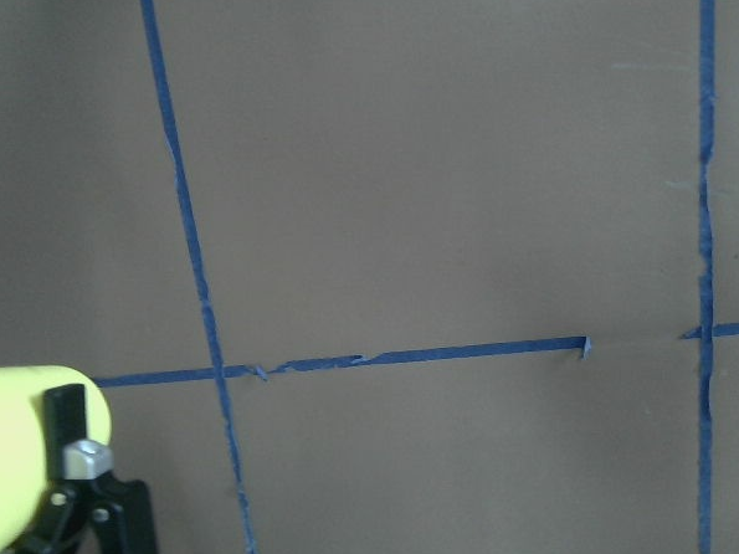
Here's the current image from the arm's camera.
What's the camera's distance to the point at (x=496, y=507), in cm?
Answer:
About 49.2 cm from the camera.
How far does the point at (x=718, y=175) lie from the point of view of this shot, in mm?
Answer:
About 420 mm from the camera.
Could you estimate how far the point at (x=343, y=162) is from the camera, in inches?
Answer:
17.5 in from the camera.
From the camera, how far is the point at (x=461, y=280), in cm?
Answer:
45.4 cm from the camera.
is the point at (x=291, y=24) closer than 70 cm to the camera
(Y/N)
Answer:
Y
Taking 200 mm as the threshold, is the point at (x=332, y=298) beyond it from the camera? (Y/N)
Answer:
Y
